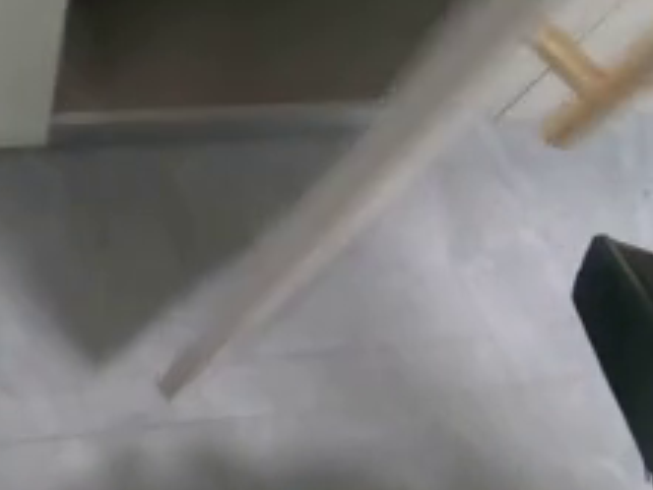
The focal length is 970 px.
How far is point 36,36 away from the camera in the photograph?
0.583m

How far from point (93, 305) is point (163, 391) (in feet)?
0.305

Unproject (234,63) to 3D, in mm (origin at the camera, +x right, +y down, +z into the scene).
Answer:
(-75, -142, 768)

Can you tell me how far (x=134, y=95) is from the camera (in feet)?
2.379

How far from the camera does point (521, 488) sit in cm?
86.3

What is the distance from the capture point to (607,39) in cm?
77.4

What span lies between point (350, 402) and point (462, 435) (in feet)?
0.341

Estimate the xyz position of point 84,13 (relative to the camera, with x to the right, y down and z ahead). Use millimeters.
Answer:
(-187, -178, 735)

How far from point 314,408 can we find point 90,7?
37.4 cm

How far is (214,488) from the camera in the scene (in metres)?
0.769

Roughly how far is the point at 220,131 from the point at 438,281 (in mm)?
240

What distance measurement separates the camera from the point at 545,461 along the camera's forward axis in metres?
0.880

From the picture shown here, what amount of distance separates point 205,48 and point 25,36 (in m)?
0.205

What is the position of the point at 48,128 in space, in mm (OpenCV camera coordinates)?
(-206, -87, 700)

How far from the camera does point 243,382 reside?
0.811 meters

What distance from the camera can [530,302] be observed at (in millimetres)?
934

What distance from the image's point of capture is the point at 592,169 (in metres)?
1.017

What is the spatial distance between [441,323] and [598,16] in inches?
11.55
